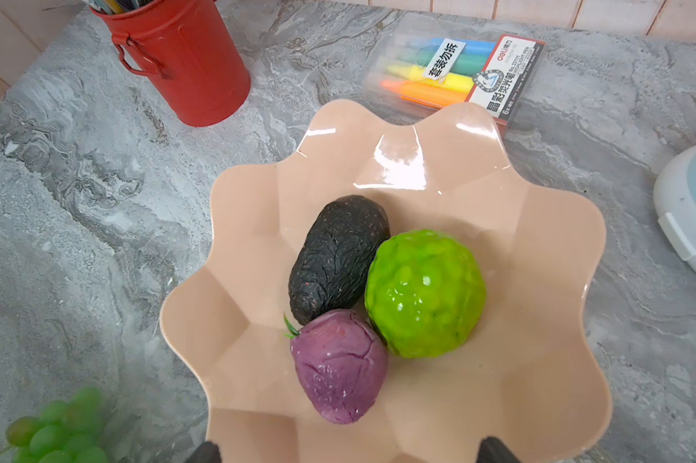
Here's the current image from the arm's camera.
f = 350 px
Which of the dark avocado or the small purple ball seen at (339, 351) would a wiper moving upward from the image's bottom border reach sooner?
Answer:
The small purple ball
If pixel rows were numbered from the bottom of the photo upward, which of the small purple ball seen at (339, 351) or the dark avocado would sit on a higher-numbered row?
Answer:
The dark avocado
